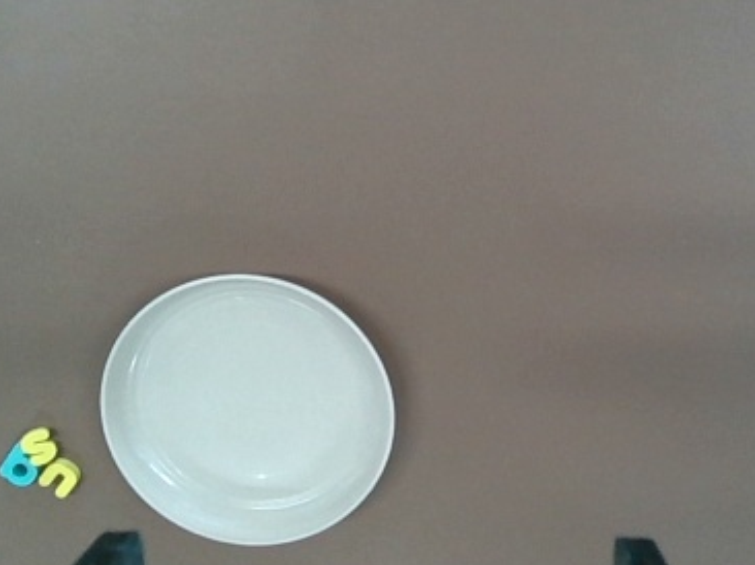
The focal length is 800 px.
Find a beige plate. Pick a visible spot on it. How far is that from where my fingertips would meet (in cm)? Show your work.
Where the fingertips would meet: at (385, 555), depth ≈ 16.4 cm
Beige plate: at (248, 409), depth ≈ 55.6 cm
Ahead = object depth - fingertip depth = 55.6 - 16.4 = 39.2 cm
Right of the fingertips ≈ -12.1 cm
Down from the fingertips ≈ 4.1 cm
Straight-line distance = √(ahead² + right² + down²) = √(39.2² + (-12.1)² + 4.1²) = 41.2 cm
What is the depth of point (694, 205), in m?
0.525
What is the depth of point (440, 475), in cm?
57.3
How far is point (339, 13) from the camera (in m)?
0.495
